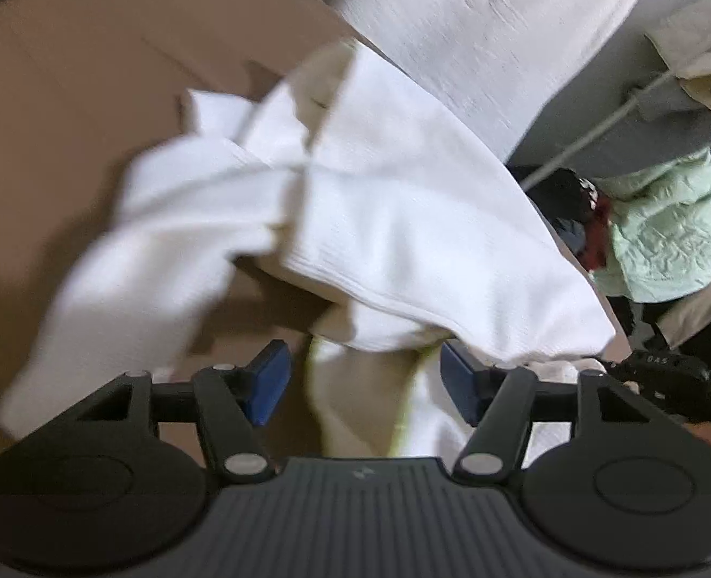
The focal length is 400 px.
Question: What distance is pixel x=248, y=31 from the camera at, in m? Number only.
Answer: 0.347

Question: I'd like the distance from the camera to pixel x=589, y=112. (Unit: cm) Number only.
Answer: 78.5

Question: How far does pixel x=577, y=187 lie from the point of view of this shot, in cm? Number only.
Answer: 93.4

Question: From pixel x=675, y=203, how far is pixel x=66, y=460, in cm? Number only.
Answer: 113.9

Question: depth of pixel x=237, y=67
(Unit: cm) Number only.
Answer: 31.3

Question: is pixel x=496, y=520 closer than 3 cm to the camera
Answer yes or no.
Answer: no

